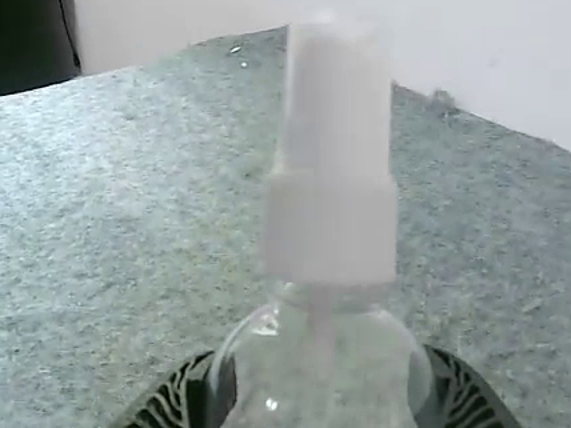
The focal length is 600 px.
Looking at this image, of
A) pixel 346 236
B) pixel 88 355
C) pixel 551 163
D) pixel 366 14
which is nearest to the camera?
pixel 346 236

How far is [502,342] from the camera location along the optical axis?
0.893 ft

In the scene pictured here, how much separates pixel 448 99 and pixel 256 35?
7.83 inches

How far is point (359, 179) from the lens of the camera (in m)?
0.109

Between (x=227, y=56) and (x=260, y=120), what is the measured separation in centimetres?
12.2

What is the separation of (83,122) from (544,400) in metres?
0.367

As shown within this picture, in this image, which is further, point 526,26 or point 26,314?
point 526,26

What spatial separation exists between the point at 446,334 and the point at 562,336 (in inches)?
2.18

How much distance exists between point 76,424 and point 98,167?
7.82 inches

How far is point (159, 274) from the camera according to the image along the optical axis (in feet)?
1.065

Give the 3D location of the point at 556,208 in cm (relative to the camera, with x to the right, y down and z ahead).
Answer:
(16.7, -0.4, 35.6)

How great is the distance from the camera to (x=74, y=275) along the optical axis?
0.328m

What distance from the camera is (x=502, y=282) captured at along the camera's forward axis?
30.5cm

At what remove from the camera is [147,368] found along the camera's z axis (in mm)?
275

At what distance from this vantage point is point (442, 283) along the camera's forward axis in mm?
306

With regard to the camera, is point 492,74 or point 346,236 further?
point 492,74

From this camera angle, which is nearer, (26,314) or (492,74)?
(26,314)

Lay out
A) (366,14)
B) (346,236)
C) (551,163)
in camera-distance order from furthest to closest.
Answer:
(366,14) > (551,163) > (346,236)

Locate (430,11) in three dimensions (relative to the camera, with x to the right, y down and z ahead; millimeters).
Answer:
(118, -166, 491)

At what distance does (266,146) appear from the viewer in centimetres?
42.5

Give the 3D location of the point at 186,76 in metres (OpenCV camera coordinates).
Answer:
(-0.082, -0.114, 0.517)

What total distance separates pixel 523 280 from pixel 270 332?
231 mm

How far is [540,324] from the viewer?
279 millimetres
